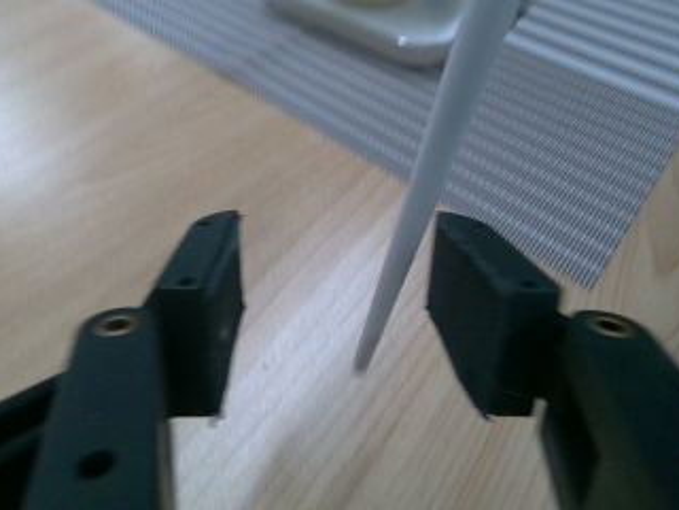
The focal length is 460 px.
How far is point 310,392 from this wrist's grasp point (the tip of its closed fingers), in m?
0.069

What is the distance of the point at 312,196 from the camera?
0.215 m

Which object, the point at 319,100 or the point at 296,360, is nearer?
the point at 296,360

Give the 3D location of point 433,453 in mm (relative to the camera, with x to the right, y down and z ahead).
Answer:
(31, 65, 153)

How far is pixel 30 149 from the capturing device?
8.74 inches

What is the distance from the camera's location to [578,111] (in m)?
0.265

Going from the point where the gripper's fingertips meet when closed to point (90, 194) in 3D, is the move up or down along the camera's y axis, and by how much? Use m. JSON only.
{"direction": "up", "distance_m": 0.030}

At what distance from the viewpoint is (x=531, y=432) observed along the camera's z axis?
159mm

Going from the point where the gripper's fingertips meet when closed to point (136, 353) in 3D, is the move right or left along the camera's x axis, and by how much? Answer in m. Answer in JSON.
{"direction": "left", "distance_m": 0.032}

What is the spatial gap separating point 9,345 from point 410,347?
0.492 ft

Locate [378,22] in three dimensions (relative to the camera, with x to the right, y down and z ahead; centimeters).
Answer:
(2.5, -15.3, 30.5)

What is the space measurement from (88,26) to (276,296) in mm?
244

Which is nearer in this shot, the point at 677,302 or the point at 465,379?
the point at 465,379

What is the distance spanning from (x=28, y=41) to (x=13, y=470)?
0.314 metres

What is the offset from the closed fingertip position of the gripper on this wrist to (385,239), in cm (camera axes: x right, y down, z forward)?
(1.7, -0.9, 9.1)

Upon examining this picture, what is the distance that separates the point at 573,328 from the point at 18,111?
0.283 meters

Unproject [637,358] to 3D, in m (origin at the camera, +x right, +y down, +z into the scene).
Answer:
(0.042, 0.015, 0.068)

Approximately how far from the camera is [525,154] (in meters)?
0.241

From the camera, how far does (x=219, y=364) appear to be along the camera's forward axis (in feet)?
0.274

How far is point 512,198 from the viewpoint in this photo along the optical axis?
0.730 ft

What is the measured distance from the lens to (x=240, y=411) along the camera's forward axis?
0.156m

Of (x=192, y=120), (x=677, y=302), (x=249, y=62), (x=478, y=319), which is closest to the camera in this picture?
(x=478, y=319)

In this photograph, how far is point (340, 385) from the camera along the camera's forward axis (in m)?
0.164

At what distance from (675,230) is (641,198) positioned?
21 mm

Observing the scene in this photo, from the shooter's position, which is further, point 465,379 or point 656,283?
point 656,283

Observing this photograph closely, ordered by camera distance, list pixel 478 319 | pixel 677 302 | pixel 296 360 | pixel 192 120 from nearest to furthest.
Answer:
pixel 478 319 → pixel 296 360 → pixel 677 302 → pixel 192 120
